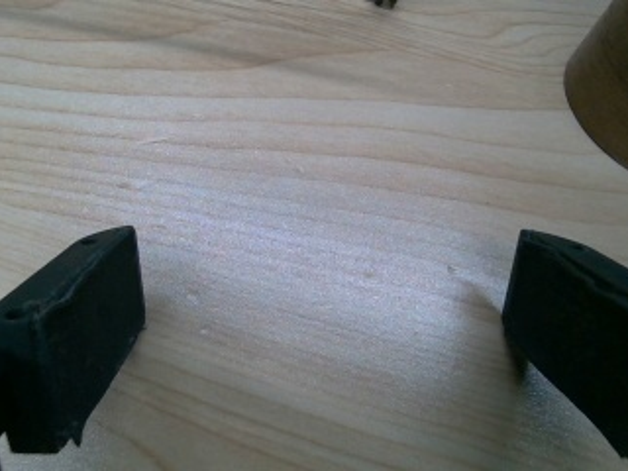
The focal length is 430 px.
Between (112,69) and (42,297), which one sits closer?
(42,297)

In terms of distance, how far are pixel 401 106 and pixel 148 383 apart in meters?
0.102

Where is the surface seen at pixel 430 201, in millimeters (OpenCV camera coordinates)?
(31, -9, 115)

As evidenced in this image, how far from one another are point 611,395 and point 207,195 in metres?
0.093

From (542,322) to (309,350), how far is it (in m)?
0.047

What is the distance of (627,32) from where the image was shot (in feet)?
0.370

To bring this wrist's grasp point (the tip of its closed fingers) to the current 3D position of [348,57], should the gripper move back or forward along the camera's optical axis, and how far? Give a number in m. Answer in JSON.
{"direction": "forward", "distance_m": 0.024}

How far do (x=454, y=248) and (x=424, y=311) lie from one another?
1.9 centimetres

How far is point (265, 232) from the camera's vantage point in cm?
10.8

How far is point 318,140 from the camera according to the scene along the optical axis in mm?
122

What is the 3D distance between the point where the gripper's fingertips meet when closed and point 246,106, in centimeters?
5.4

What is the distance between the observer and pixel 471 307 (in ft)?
0.337

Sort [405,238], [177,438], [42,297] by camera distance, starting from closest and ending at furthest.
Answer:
[42,297] → [177,438] → [405,238]

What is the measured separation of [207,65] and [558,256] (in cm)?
11.1

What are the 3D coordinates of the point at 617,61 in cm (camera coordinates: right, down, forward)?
(7.9, -4.5, 11.6)

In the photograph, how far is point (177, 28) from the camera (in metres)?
0.140

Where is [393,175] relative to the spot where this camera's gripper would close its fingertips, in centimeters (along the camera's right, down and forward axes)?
(2.0, -2.5, 0.5)

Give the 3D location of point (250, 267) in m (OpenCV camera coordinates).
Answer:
(-0.016, 0.008, 0.104)

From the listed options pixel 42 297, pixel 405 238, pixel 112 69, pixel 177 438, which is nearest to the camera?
pixel 42 297

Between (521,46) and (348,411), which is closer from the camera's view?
(348,411)

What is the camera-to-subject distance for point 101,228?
10.6cm

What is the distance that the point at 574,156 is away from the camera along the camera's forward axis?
0.125 m

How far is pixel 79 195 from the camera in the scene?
0.110m

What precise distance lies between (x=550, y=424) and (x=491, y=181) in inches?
2.40

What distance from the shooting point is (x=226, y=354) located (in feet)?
0.310

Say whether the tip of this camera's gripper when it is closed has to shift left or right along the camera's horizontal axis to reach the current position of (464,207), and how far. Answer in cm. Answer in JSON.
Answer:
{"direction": "right", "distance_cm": 3.8}
